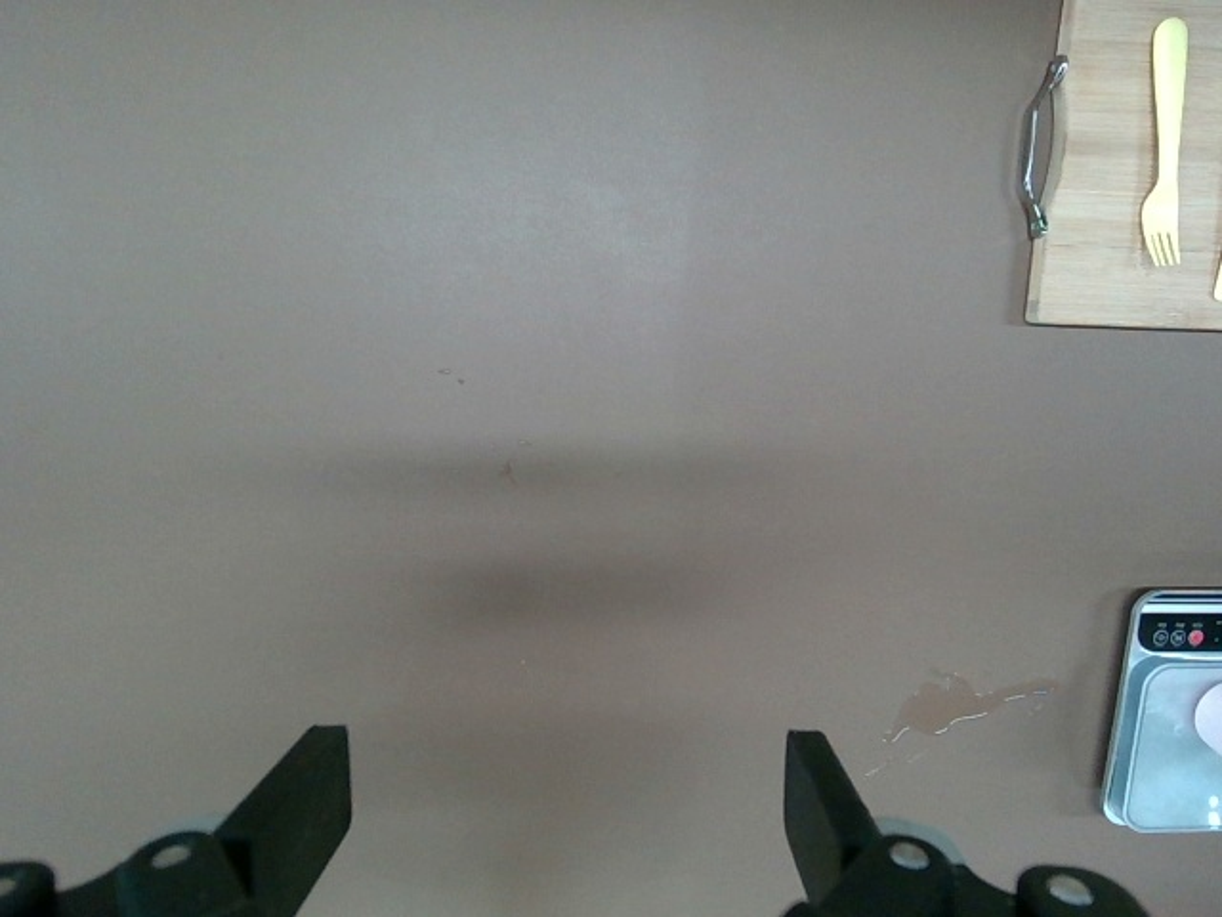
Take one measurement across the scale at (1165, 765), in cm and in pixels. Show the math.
True size ≈ 19.8 cm
Edge pixels: (1161, 591), (1161, 831)
Size in the image = 831 - 591 = 240 px
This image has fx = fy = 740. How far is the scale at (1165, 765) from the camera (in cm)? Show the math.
Depth = focal length · true size / size in the image = 740 · 19.8 / 240 = 61.0 cm
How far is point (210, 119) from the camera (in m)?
0.480
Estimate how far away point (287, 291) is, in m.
0.503
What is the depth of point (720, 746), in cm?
58.7
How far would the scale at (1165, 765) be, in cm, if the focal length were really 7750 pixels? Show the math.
Depth = focal length · true size / size in the image = 7750 · 19.8 / 240 = 639.4 cm
